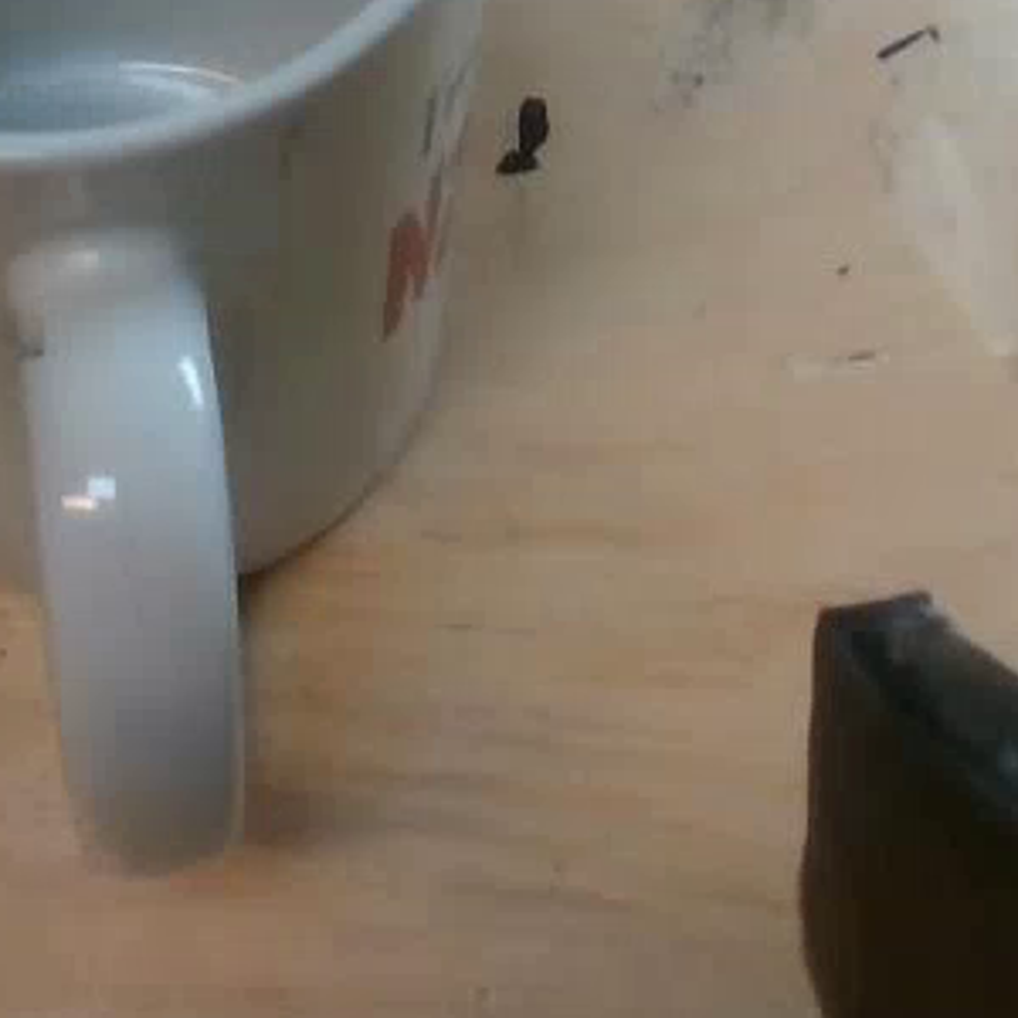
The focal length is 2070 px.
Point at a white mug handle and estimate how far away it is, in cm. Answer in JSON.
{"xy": [113, 317], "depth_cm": 17.4}
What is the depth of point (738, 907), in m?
0.23
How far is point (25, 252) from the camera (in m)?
0.18
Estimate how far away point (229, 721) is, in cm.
17.9
